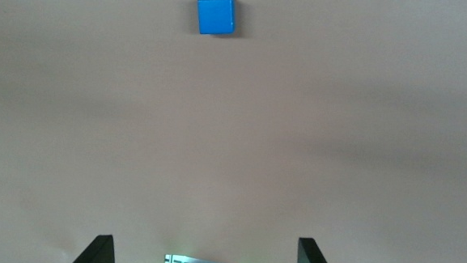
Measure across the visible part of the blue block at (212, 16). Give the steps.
Physical size ≈ 5.5 cm
Opposite edges: (197, 16), (235, 16)
Apparent size = 235 − 197 = 38 px
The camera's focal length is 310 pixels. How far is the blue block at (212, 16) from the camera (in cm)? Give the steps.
Depth = focal length × physical size ÷ apparent size = 310 × 5.5 ÷ 38 = 44.9 cm
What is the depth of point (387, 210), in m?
0.609
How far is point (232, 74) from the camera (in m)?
0.533
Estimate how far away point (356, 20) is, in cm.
48.1
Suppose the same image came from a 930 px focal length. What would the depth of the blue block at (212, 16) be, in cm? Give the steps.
Depth = focal length × physical size ÷ apparent size = 930 × 5.5 ÷ 38 = 134.6 cm
